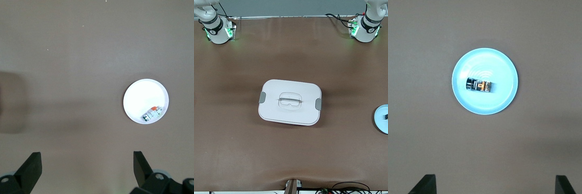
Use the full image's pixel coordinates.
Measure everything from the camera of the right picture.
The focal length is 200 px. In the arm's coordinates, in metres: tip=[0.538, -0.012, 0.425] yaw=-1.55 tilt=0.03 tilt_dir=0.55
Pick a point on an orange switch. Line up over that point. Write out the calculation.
Orange switch: at (479, 86)
Where the gripper would land: (507, 122)
Error right in the picture ≈ -0.072 m
Error up in the picture ≈ 0.105 m
Picture right, in the arm's axes = (cos(yaw), sin(yaw)) = (cos(-1.55), sin(-1.55)) = (0.021, -1.000)
Picture up, in the arm's axes = (-sin(yaw), cos(yaw)) = (1.000, 0.021)
Move = error right · picture right + error up · picture up = -0.072 · (0.021, -1.000) + 0.105 · (1.000, 0.021) = (0.103, 0.074) m
Goal = tip + move = (0.538, -0.012) + (0.103, 0.074) = (0.641, 0.062) m
Distance to move = √(0.103² + 0.074²) = 0.127 m
Lined up before moving (within 0.02 m)? 0.127 ≥ 0.02, so no
